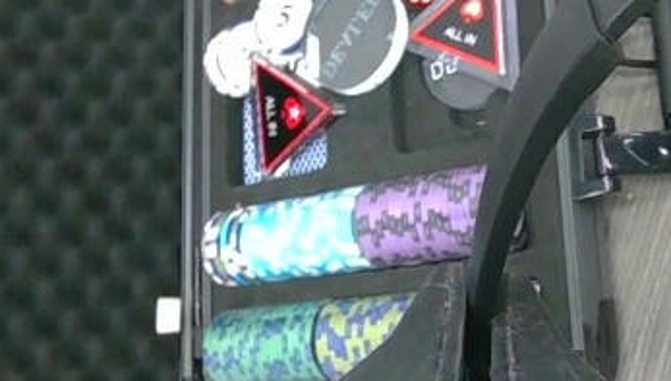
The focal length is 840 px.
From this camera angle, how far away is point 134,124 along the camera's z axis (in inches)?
19.19

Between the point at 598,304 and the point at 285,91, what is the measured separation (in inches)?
7.42

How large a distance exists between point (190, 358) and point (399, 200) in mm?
152

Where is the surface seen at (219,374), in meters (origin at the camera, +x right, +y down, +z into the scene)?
(-0.054, 0.089, 0.423)

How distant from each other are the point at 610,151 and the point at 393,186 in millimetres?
97

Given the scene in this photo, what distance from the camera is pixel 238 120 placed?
0.468m

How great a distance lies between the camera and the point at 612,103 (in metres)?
0.384

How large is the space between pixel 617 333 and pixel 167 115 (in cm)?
27.3

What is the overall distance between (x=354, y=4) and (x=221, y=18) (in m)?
0.098

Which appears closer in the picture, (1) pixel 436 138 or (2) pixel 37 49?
(1) pixel 436 138

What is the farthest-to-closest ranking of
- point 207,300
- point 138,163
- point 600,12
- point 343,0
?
point 138,163 > point 207,300 > point 343,0 > point 600,12

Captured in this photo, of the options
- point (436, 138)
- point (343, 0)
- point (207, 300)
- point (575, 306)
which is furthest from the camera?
point (207, 300)

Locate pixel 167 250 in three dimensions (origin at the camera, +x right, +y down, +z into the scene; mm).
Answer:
(-87, 32, 473)

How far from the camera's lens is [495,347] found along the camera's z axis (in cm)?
10.6

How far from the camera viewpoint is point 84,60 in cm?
49.3

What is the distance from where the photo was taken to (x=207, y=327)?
0.430m

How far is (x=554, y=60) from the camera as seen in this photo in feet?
0.356

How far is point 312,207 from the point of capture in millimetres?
399

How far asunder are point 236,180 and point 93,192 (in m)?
0.079

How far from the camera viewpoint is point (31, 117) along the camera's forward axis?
1.588 feet

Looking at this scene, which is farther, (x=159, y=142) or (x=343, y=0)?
(x=159, y=142)

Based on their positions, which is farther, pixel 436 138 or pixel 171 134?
pixel 171 134

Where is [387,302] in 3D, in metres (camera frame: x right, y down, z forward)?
(0.024, 0.049, 0.371)
